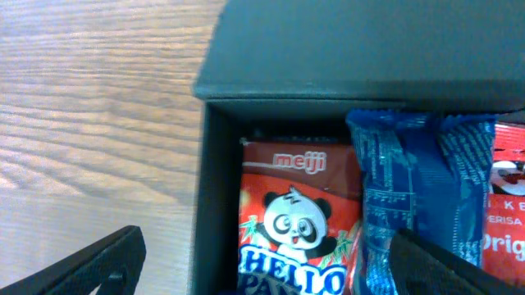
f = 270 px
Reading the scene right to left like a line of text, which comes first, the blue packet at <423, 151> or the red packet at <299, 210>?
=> the blue packet
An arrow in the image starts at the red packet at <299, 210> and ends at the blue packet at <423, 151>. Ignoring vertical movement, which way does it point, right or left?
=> right
